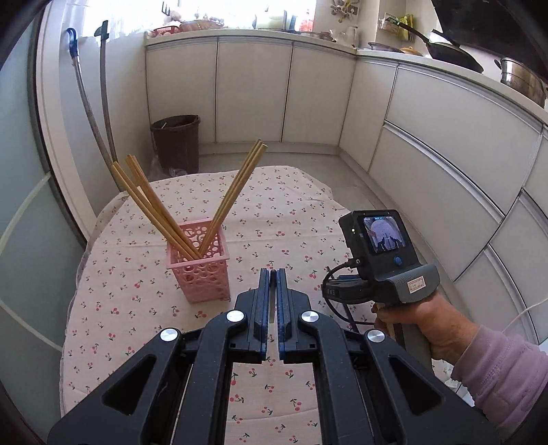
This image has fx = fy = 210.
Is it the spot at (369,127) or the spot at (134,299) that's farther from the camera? spot at (369,127)
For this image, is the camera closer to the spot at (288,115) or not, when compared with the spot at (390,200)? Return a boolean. False
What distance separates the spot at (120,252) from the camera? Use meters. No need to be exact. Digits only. 0.33
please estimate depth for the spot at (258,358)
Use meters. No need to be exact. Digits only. 0.07
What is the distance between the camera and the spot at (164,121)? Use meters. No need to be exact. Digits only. 0.91
